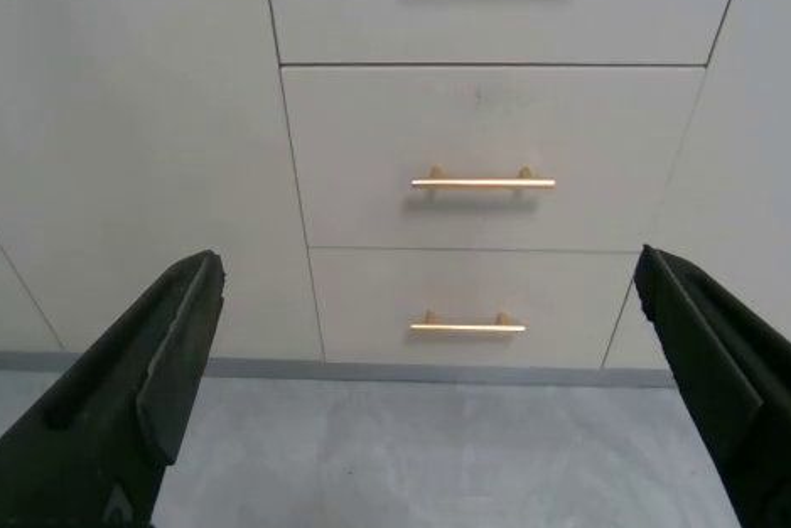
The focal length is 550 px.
Operator: At what distance from the camera does the drawer at (x=581, y=123) appear in millimeters?
Robot: 568 millimetres.
Operator: How long is the drawer at (x=581, y=123), as best you can tell in millimeters?
Robot: 409 millimetres.
